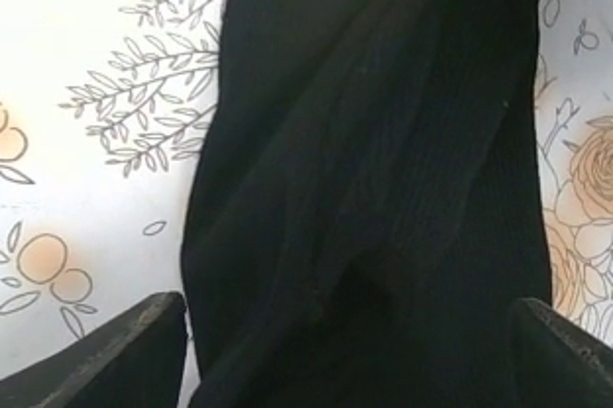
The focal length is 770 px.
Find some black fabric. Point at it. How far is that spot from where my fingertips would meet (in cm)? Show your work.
Where the fingertips would meet: at (344, 316), depth ≈ 14.9 cm
Black fabric: at (364, 240), depth ≈ 18.5 cm
Forward = object depth - fingertip depth = 18.5 - 14.9 = 3.6 cm
Right of the fingertips ≈ 0.4 cm
Down from the fingertips ≈ -1.4 cm
Total distance = √(forward² + right² + down²) = √(3.6² + 0.4² + (-1.4)²) = 3.9 cm
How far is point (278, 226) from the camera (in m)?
0.183
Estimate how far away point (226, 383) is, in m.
0.185
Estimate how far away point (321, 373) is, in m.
0.196
